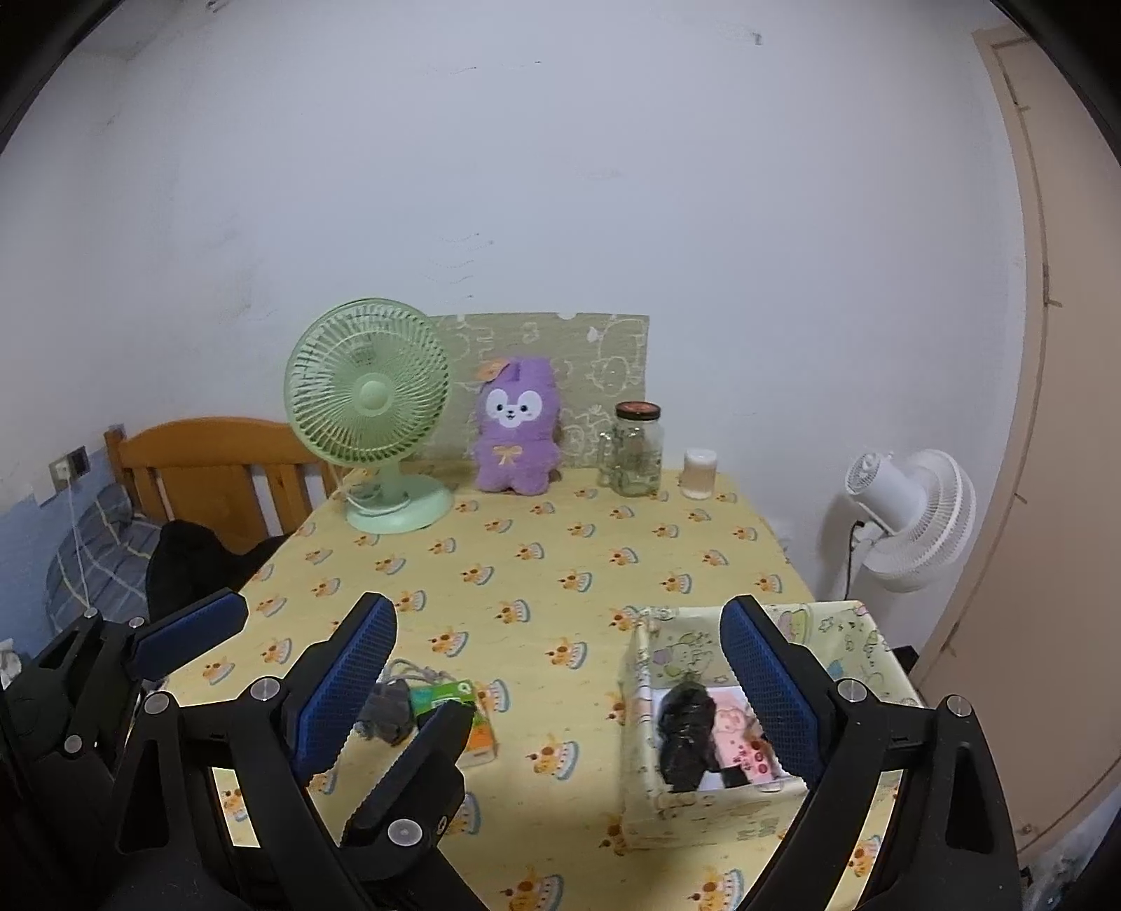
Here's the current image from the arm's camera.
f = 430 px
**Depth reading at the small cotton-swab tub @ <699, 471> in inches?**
26.1 inches.

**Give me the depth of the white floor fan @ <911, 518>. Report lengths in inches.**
23.1 inches.

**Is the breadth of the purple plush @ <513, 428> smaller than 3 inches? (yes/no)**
No.

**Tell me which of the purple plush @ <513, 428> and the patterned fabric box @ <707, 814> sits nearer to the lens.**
The patterned fabric box.

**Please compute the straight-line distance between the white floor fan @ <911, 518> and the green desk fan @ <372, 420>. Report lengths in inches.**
34.7 inches.

